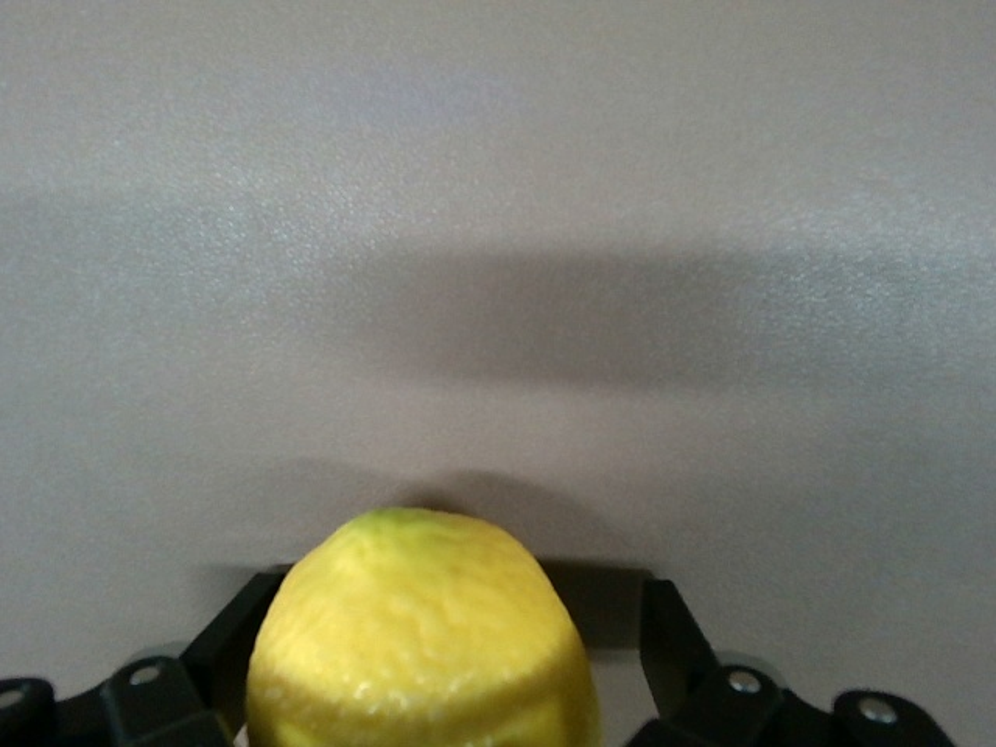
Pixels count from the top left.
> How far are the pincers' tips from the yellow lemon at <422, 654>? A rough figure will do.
I estimate 7 cm.
